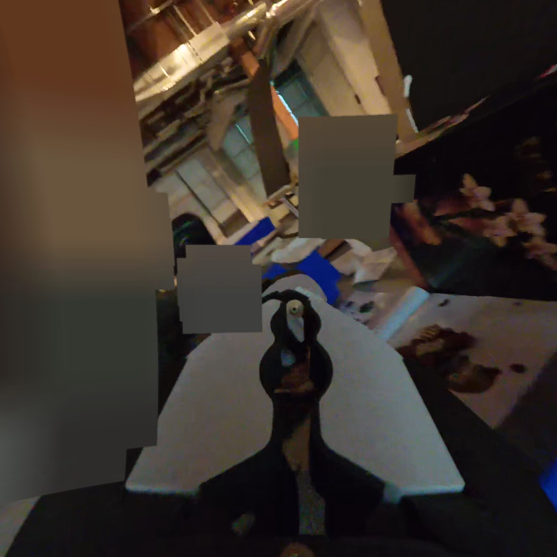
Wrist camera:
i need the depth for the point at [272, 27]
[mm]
Somewhere near 5246 millimetres.
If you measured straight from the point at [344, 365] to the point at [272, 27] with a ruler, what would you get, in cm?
I'd say 611.3 centimetres.
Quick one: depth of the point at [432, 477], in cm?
5.8 centimetres.
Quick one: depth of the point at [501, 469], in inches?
Depth: 2.3 inches.
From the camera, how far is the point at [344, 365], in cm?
I'd estimate 8.8 centimetres.
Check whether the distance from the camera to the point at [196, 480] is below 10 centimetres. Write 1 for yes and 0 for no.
1
